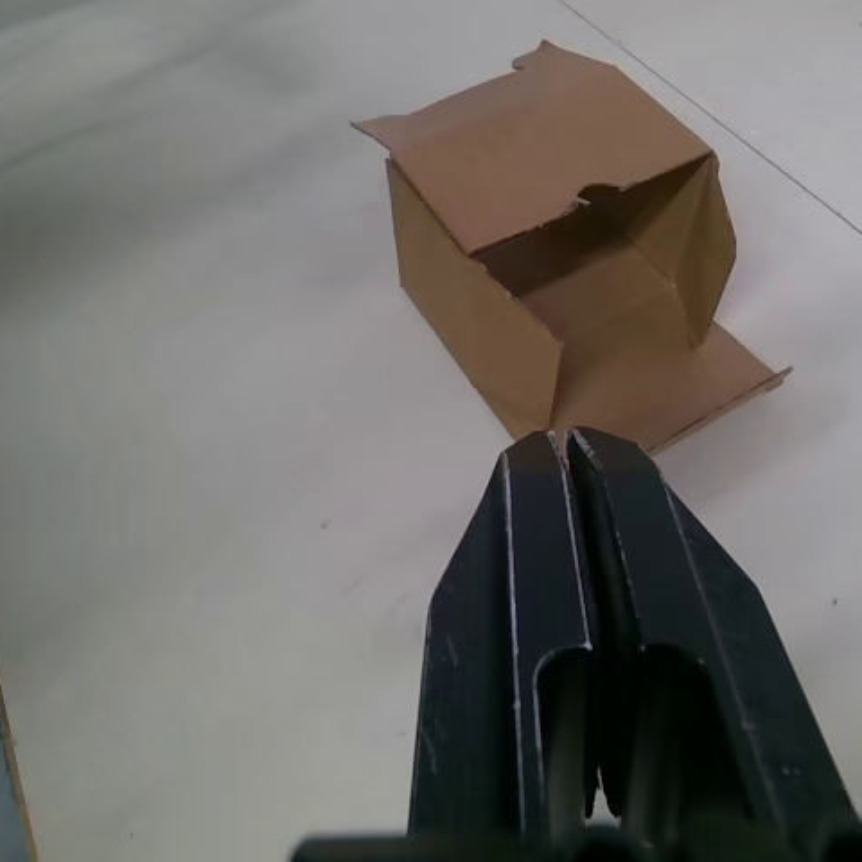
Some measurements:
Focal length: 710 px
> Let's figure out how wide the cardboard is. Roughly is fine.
118 mm
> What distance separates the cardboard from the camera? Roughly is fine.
239 mm
